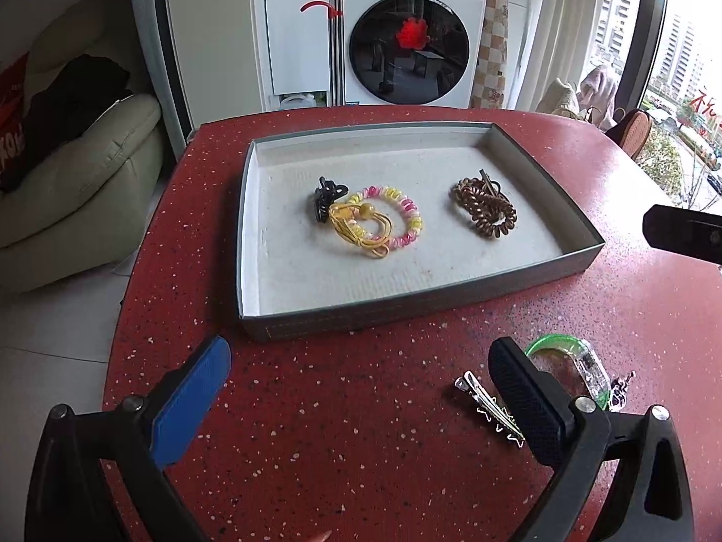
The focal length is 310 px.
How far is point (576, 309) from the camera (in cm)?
20.3
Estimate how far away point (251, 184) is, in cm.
26.9
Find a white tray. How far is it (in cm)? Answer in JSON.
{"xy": [303, 280], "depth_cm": 21.9}
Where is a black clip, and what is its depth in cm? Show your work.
Pixel: (328, 192)
Endpoints: (319, 222), (334, 183)
Apparent size = sqrt((334 - 319)^2 + (222 - 183)^2) = 42 px
Actual size: about 3.5 cm
Depth = focal length * actual size / apparent size = 310 * 3.5 / 42 = 25.8 cm
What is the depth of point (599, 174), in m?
0.34
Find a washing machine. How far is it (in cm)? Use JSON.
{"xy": [414, 13], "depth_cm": 90.1}
